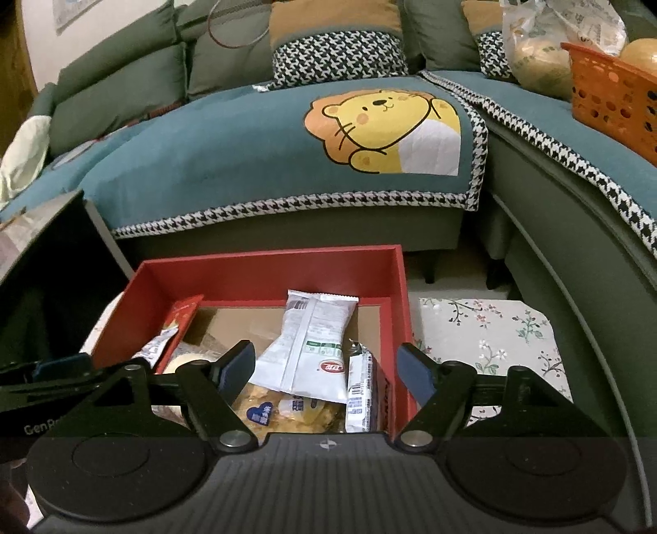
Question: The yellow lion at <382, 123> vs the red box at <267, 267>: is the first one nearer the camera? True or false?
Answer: false

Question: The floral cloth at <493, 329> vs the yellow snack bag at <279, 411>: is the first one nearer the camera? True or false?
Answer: false

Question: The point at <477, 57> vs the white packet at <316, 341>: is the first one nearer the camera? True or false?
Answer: false

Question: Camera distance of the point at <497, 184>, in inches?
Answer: 16.9 inches

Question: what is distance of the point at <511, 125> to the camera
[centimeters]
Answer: 34.6 centimeters

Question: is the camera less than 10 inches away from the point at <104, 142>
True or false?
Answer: false

